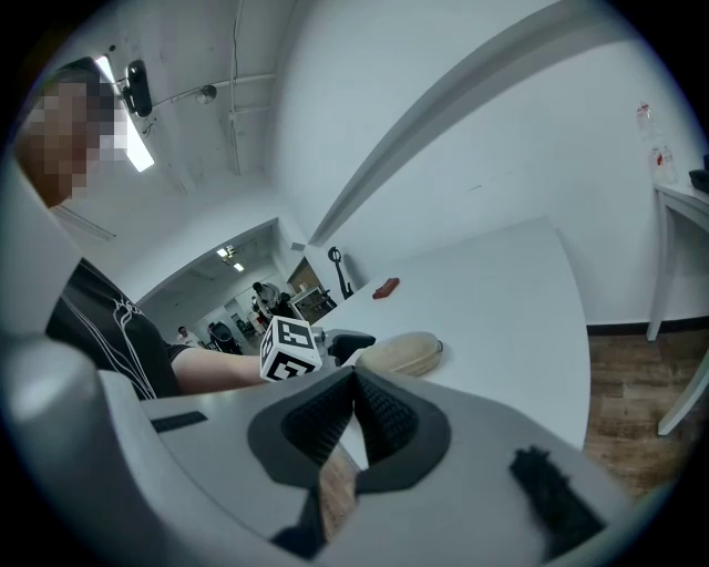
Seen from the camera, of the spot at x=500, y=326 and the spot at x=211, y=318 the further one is the spot at x=211, y=318.
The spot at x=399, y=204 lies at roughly 110.1 cm from the camera.
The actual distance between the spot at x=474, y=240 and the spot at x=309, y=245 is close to 222.9 cm.
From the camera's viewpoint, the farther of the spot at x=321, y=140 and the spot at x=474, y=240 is the spot at x=321, y=140.
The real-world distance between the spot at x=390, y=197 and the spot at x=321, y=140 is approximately 73.0 cm.
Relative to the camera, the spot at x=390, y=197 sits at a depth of 112.5 cm.
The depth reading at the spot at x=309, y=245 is 250.4 cm.
